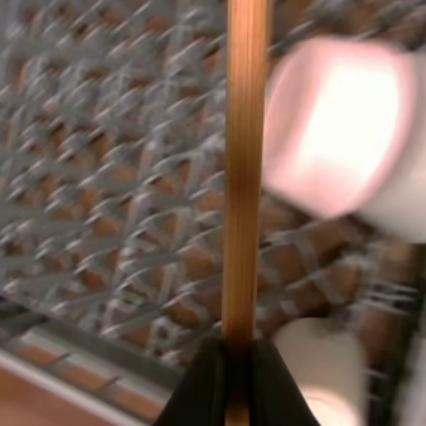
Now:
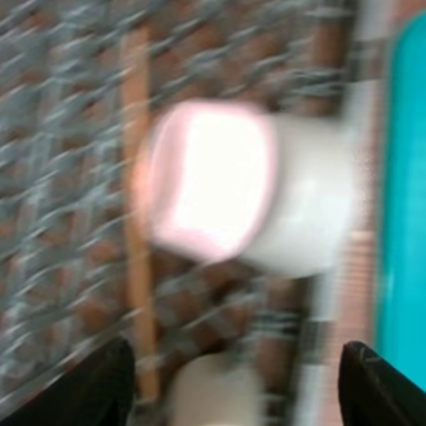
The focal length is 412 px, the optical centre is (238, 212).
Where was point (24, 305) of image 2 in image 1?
[137, 246]
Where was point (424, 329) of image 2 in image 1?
out of view
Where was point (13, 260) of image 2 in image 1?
[130, 203]
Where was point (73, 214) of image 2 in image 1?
[187, 163]
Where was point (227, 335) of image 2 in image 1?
[334, 301]
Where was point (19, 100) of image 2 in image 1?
[144, 48]
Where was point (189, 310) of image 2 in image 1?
[294, 270]
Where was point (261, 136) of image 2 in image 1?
[397, 77]
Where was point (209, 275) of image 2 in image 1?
[319, 236]
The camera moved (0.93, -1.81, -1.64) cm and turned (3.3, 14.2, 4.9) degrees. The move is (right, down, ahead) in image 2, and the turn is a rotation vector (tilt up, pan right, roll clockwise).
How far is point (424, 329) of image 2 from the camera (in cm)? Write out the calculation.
Match in image 1: out of view, so can't triangulate
Estimated depth: about 35.3 cm
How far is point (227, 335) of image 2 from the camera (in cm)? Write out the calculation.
Match in image 1: (334, 301)
Lens distortion: small
Without the rotation = (334, 301) rotated by (-3.3, -14.2, -4.9) degrees = (239, 319)
Disparity in y = 319 - 335 = -16 px
Pixels from centre = 319 - 212 = 107 px
Depth = (focal length * move down - pixels from centre * move ahead) / disparity = (412 * (-1.81) - 107 * (-1.64)) / (-16) = (-745.72 - (-175.48)) / (-16) = -570.24 / (-16) = 35.6 cm
